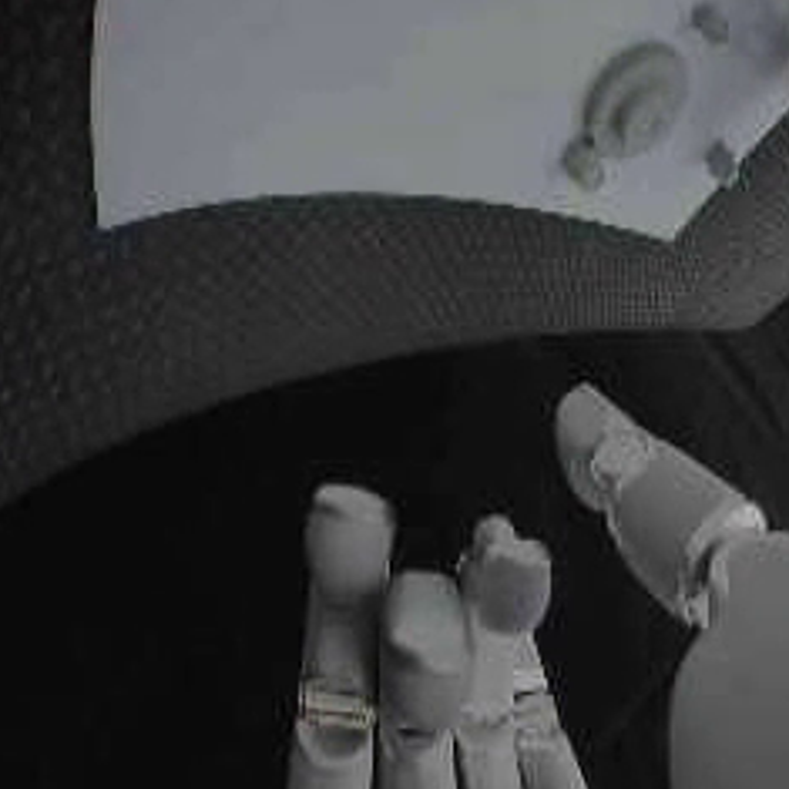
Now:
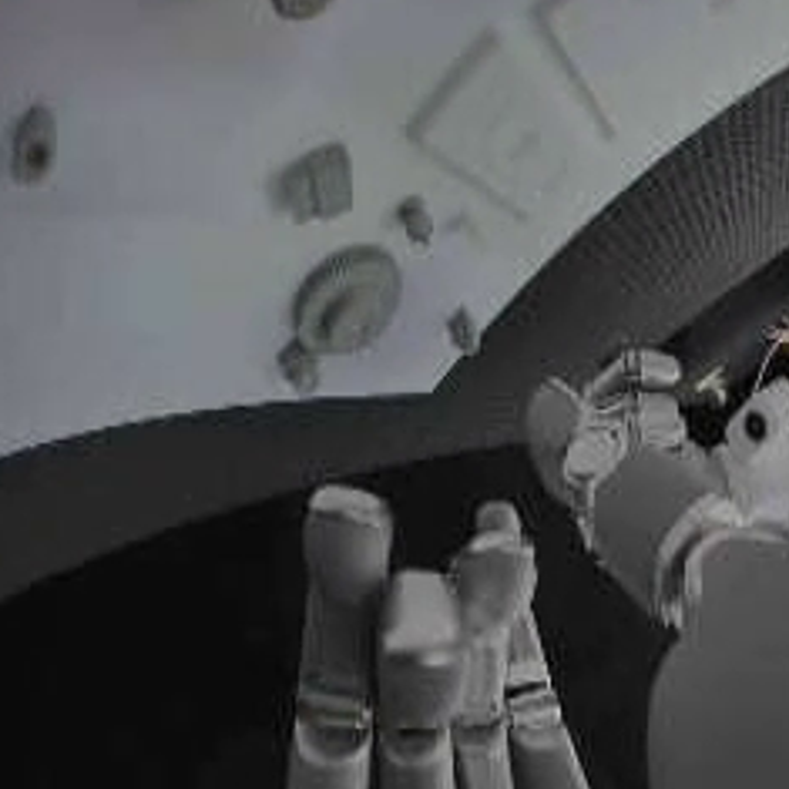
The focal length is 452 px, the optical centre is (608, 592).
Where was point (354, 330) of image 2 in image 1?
[643, 129]
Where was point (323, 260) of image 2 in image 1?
[623, 50]
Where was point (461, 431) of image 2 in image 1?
[685, 297]
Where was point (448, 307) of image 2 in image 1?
[714, 131]
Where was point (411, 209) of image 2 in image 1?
[705, 15]
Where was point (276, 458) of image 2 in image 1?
[529, 284]
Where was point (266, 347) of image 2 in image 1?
[555, 139]
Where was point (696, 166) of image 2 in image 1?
out of view
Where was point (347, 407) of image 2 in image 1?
[601, 238]
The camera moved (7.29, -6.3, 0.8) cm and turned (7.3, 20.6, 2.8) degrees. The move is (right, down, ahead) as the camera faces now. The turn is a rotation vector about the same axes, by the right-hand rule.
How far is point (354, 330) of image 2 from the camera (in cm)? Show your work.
In image 1: (643, 129)
Lens distortion: too large to triangulate
Depth ~ 20.2 cm
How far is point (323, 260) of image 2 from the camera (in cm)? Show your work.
In image 1: (623, 50)
Lens distortion: too large to triangulate
Depth ~ 17.0 cm
